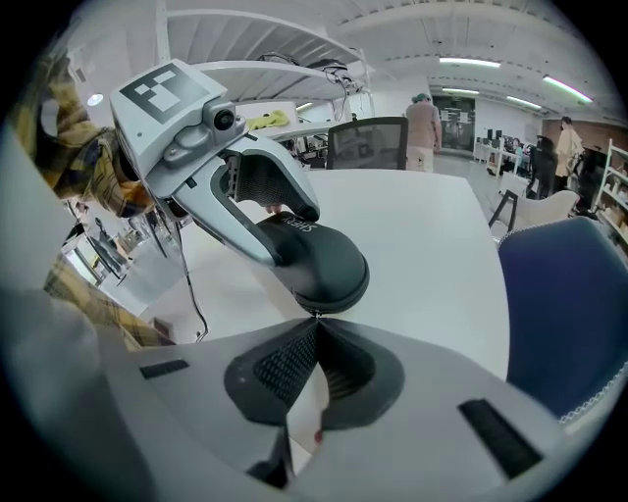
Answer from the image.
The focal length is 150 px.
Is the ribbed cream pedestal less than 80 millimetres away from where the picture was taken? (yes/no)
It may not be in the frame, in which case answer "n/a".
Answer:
n/a
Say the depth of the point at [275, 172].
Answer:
roughly 134 millimetres
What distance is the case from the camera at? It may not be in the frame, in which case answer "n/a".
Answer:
roughly 103 millimetres
